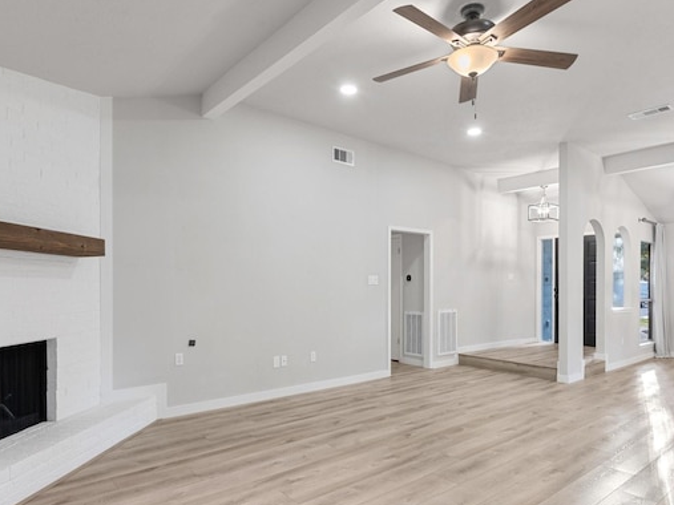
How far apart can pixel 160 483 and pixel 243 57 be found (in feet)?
10.7

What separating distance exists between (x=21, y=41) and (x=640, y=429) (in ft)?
18.7

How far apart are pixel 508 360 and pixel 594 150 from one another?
3.31 meters

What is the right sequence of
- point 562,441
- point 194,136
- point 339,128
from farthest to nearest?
point 339,128
point 194,136
point 562,441

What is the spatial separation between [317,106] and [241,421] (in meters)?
3.29

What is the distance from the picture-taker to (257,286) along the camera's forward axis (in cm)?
497

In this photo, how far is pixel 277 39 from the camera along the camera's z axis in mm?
3371

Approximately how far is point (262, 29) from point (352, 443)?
10.6 ft

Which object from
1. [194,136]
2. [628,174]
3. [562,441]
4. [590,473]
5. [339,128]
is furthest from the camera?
[628,174]

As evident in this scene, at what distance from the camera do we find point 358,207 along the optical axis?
5902 millimetres

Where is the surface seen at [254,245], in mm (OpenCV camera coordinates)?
(-884, -74, 4973)

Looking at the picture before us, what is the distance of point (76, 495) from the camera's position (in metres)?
2.85

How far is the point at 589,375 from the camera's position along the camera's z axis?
6.15 meters

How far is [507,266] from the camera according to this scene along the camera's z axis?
8.09m

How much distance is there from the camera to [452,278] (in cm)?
712

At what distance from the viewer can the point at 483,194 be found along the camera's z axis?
25.4 ft

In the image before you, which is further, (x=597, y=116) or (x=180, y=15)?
(x=597, y=116)

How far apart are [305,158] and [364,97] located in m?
1.17

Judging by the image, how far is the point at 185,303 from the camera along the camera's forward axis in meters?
4.51

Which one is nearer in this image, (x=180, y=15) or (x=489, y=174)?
(x=180, y=15)

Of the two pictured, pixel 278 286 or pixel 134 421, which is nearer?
pixel 134 421

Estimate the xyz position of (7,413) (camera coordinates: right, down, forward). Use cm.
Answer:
(-228, 113, 325)

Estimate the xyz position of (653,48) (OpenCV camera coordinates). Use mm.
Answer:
(2479, -1596, 3403)
